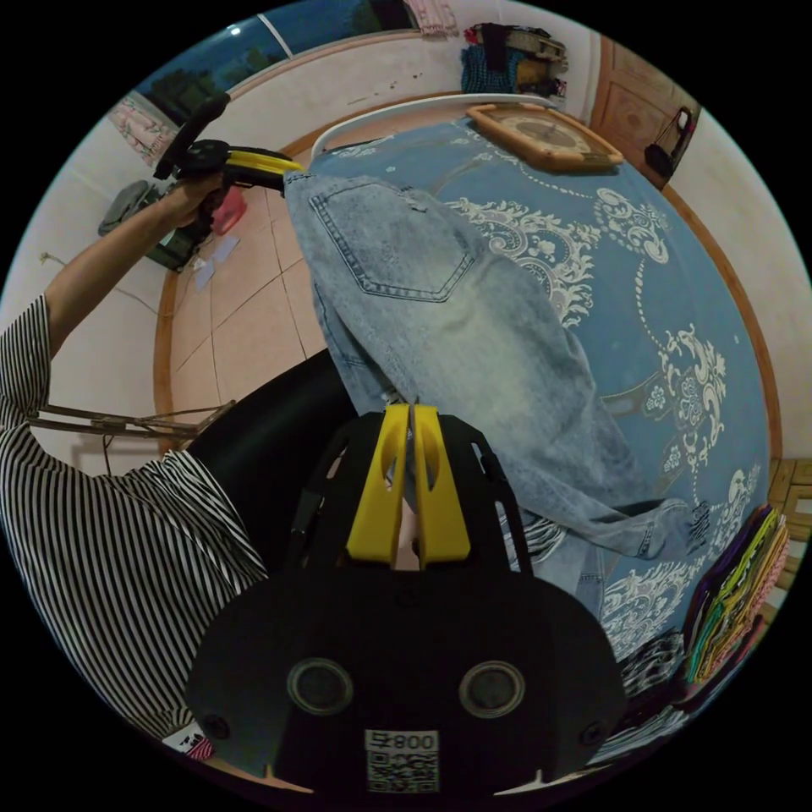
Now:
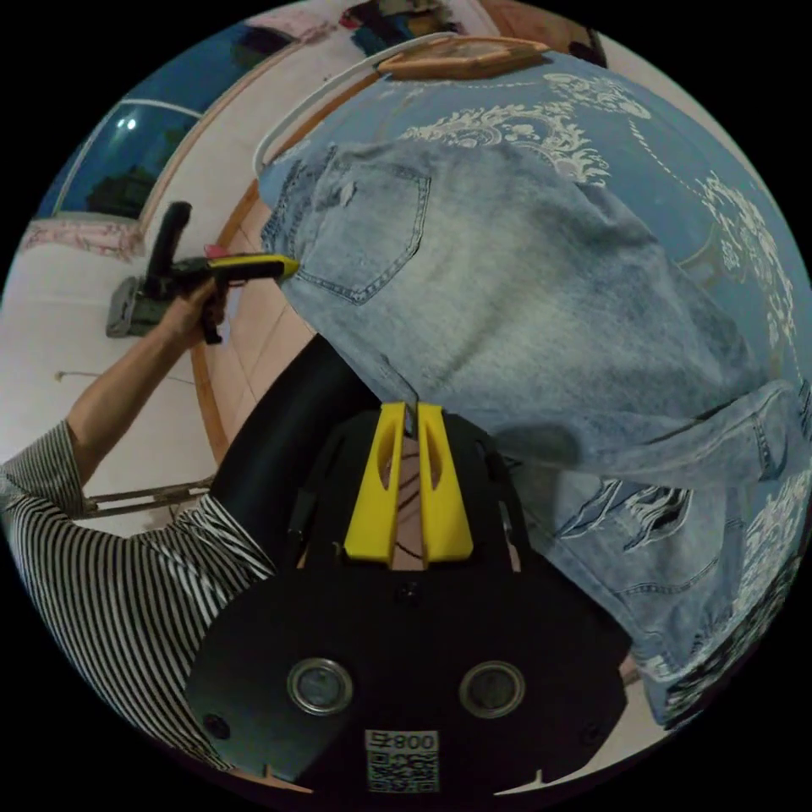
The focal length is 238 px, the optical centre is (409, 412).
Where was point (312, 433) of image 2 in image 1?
[303, 431]
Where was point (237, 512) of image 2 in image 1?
[221, 478]
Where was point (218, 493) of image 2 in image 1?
[204, 457]
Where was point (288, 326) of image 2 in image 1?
[270, 297]
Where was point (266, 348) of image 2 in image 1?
[242, 308]
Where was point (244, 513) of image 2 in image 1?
[228, 480]
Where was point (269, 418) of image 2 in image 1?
[269, 408]
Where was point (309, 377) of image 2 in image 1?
[312, 387]
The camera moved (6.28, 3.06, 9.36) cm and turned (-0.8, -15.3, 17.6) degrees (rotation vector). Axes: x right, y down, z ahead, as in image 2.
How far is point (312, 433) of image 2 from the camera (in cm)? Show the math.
In image 1: (303, 431)
Lens distortion: small
Corrected for the turn = (303, 431) rotated by (0.8, 15.3, -17.6) degrees = (381, 446)
Parallax in x = 381 - 312 = 69 px
Pixels from centre = 381 - 409 = -28 px
Depth = (focal length * move right - pixels from centre * move ahead) / parallax = (238 * 6.28 - (-28) * 9.36) / 69 = (1494.64 - (-262.08)) / 69 = 1756.72 / 69 = 25.5 cm
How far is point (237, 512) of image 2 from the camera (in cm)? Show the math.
In image 1: (221, 478)
Lens distortion: too large to triangulate
Estimated depth ~ 22.9 cm
